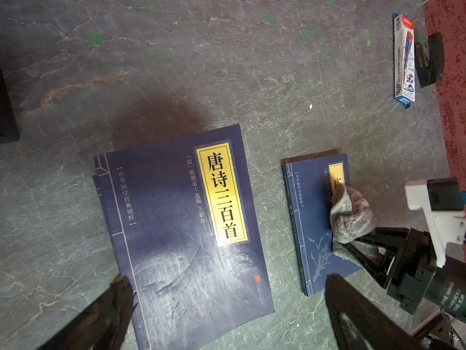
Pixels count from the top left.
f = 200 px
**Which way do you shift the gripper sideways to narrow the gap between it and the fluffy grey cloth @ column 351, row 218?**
right

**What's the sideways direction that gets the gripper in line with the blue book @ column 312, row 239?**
right

